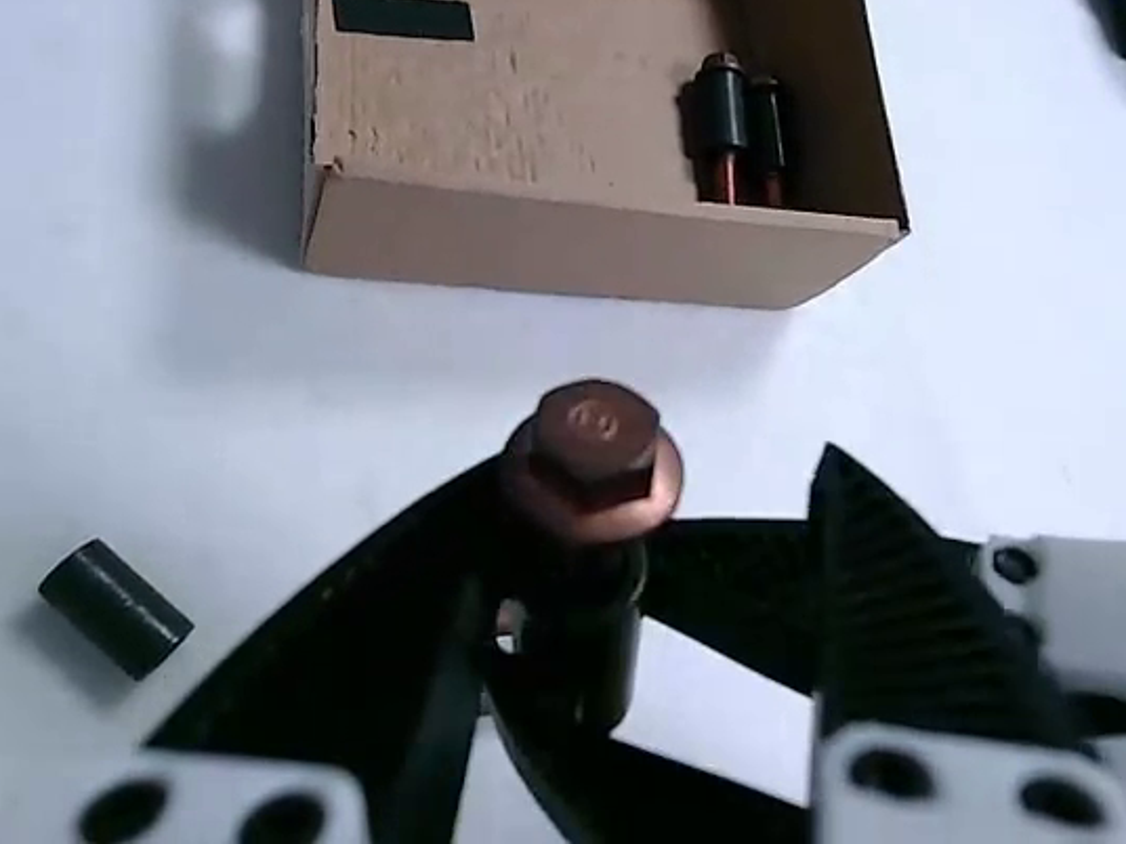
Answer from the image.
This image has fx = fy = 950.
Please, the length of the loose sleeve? 0.035 m
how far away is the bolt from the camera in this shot 0.110 m
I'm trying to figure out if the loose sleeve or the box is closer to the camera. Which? The loose sleeve
